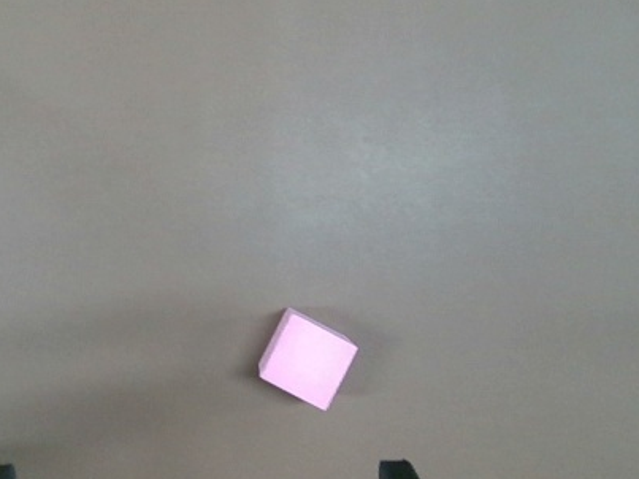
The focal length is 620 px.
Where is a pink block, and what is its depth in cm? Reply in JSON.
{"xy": [306, 359], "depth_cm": 51.1}
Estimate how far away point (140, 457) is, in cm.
57.4
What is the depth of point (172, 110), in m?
0.568
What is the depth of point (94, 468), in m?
0.576
